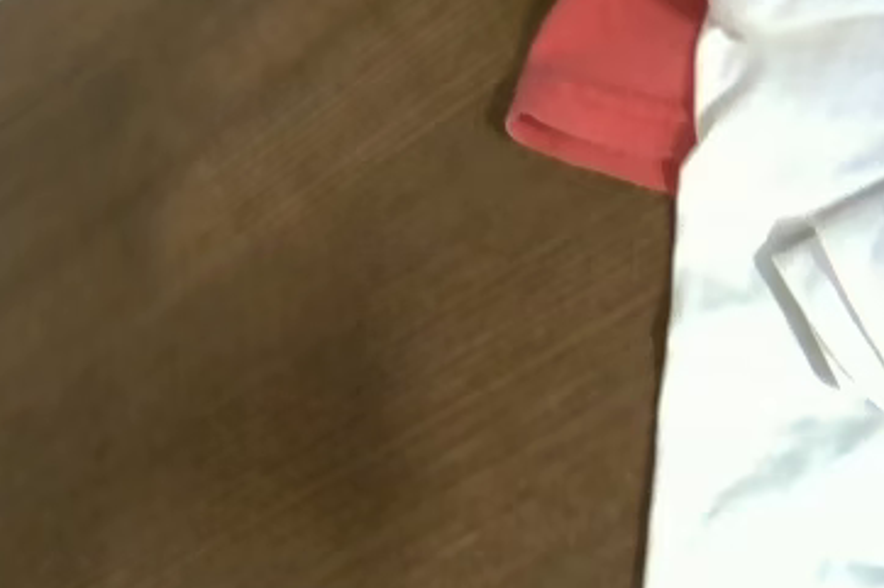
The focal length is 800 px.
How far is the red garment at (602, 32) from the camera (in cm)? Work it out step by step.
Real span: about 3.8 cm
Edge pixels: (549, 16), (692, 60)
Span in the image = sqrt((692 - 549)^2 + (60 - 16)^2) = 150 px
Depth = focal length * real span / span in the image = 800 * 3.8 / 150 = 20.3 cm
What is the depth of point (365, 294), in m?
0.226
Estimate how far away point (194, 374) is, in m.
0.239
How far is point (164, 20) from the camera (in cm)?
27.1
